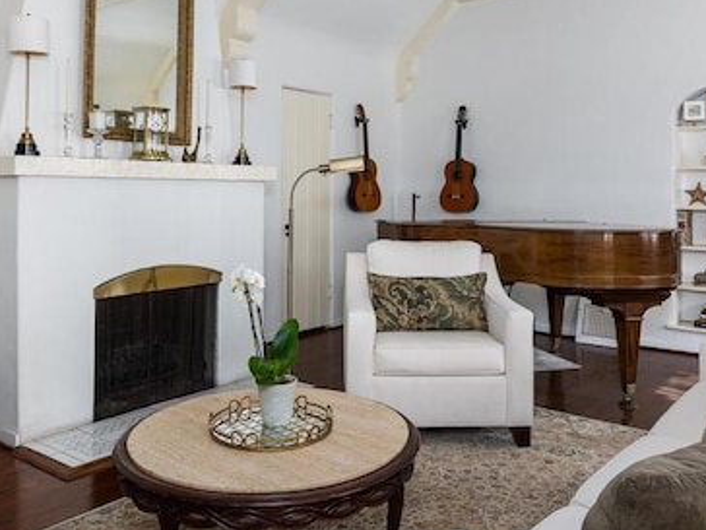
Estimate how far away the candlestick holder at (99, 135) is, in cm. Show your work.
Endpoints: (99, 106), (99, 158)
Actual span ≈ 27.2 cm
Span in pixels = 158 - 106 = 52 px
Focal length ≈ 690 px
Depth = focal length · actual span / span in pixels = 690 · 27.2 / 52 = 360.9 cm
